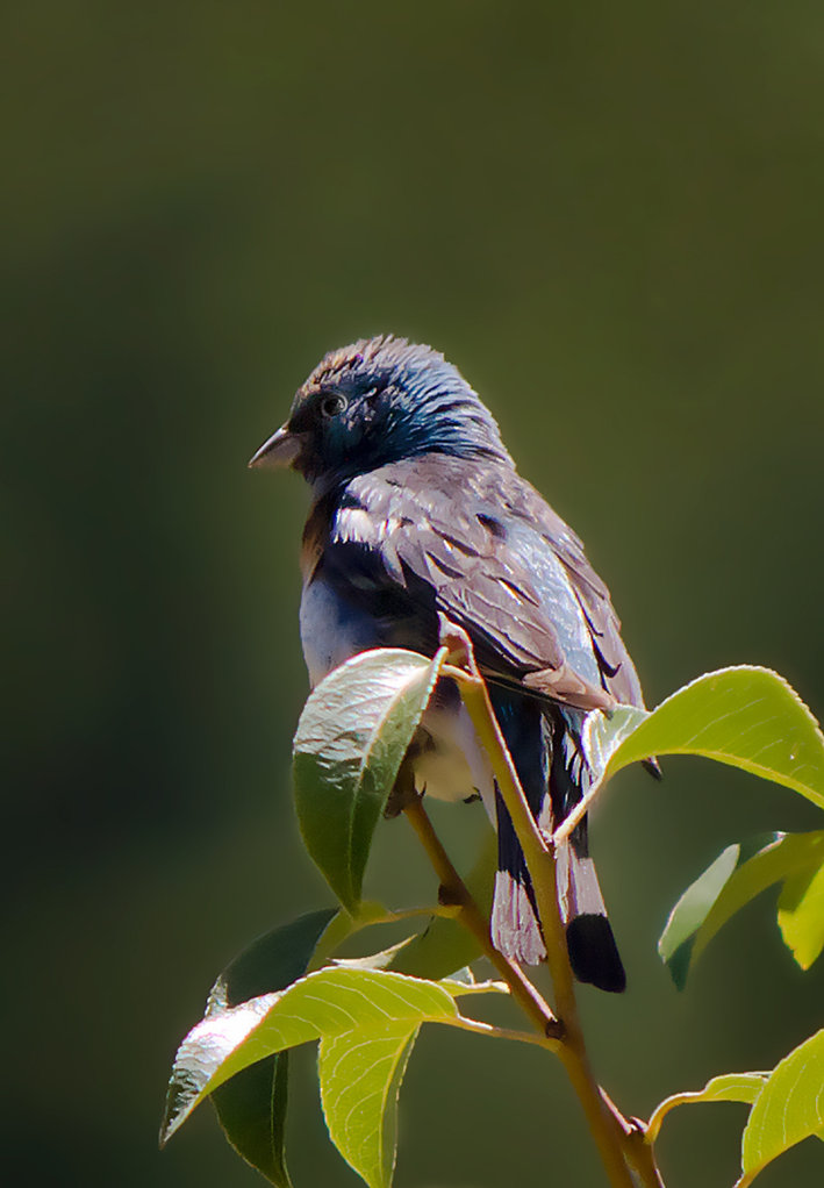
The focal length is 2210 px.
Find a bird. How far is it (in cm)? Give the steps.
Pixel: (468, 572)
Endpoints: (349, 348), (620, 989)
Apparent size = √((620 − 349)² + (989 − 348)²) = 696 px
True size ≈ 12.3 cm
Distance from the camera = focal length × true size ÷ apparent size = 2210 × 12.3 ÷ 696 = 39.1 cm
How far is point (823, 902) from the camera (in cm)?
29.4
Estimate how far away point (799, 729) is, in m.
0.255
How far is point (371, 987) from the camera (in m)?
0.257
